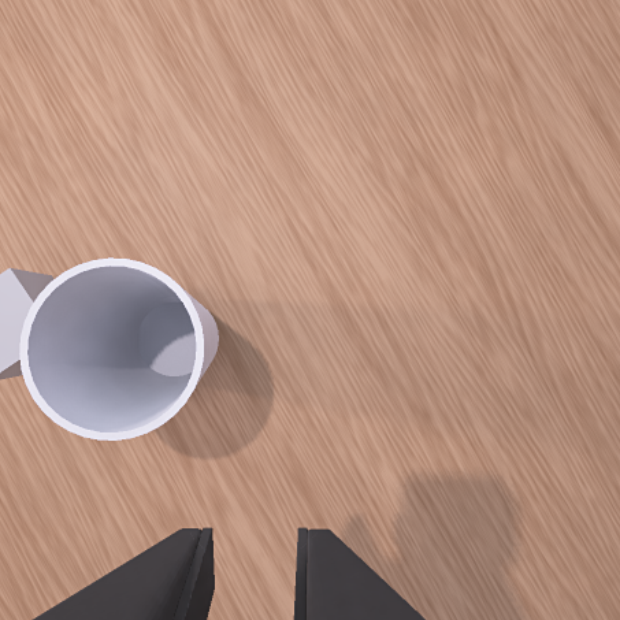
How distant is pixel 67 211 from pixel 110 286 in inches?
3.92

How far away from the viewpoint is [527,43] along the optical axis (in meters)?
0.294

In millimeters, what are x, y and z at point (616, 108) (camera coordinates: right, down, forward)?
(191, -125, 295)

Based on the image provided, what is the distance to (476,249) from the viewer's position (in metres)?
0.291

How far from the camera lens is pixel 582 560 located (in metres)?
0.289

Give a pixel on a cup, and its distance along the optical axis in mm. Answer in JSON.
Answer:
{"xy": [115, 348], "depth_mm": 255}

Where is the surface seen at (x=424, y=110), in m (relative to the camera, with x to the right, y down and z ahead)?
(0.070, -0.123, 0.292)

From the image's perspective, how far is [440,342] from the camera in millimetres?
289

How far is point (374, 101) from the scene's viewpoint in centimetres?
29.1

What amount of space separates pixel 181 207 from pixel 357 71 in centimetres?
13.6

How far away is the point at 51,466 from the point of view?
0.283 metres

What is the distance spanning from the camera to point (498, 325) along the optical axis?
11.43 inches

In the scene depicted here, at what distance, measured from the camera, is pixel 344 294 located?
0.289m

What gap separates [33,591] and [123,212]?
0.223m

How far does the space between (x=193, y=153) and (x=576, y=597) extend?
348 millimetres
